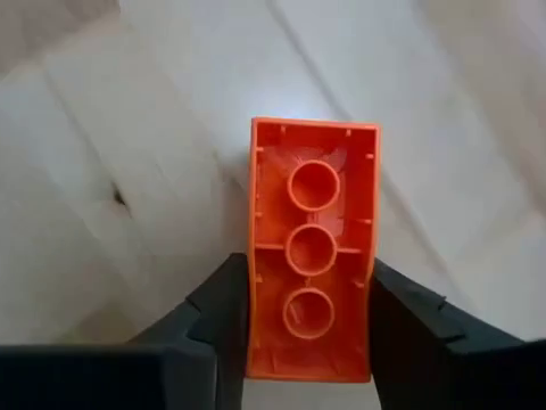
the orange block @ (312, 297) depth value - 9 centimeters.
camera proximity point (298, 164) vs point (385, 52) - Point (298, 164).
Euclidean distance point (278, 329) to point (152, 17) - 10 centimeters.
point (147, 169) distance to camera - 11 centimeters.
